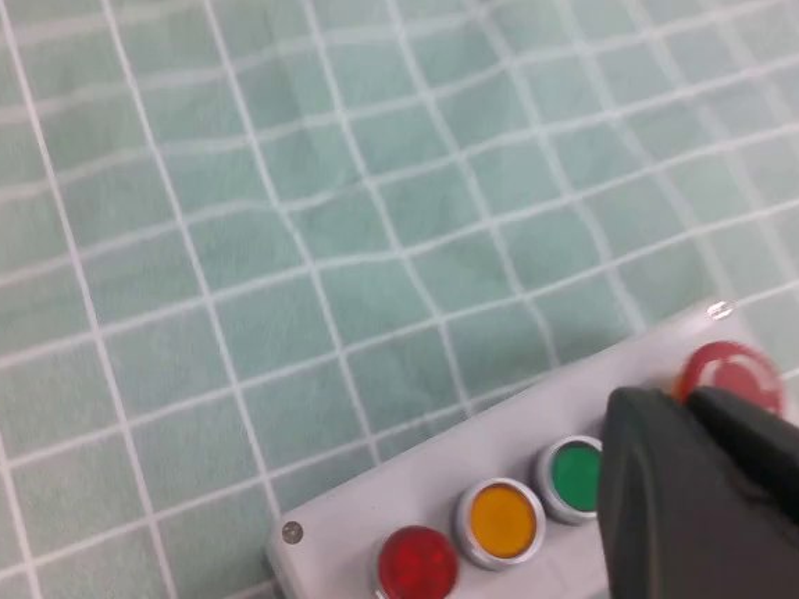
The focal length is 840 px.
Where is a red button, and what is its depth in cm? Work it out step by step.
Location: (417, 558)
Endpoints: (378, 562), (457, 562)
Apparent size = 457 − 378 = 79 px
Physical size ≈ 2.5 cm
Distance from the camera = focal length × physical size / apparent size = 840 × 2.5 / 79 = 26.6 cm
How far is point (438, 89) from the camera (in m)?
0.433
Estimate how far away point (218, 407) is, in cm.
35.5
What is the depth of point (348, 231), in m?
0.395
